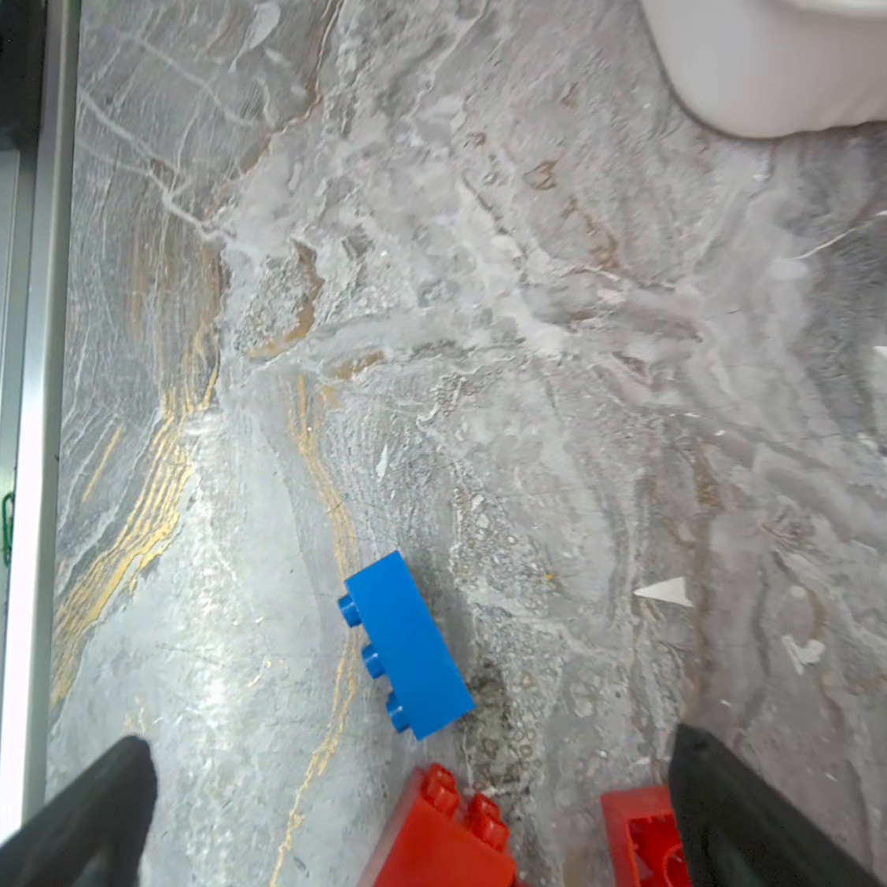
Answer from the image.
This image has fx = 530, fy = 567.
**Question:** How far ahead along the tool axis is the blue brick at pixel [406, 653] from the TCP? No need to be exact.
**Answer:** 2 inches.

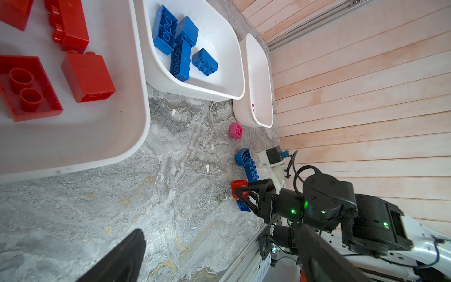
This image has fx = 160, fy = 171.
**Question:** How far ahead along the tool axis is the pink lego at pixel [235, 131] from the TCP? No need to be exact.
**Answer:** 13 inches.

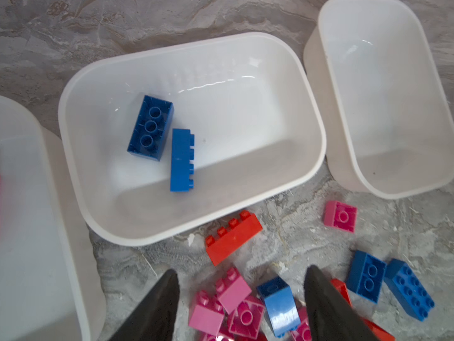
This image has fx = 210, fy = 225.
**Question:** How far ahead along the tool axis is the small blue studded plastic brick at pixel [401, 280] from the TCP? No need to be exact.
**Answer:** 4 inches.

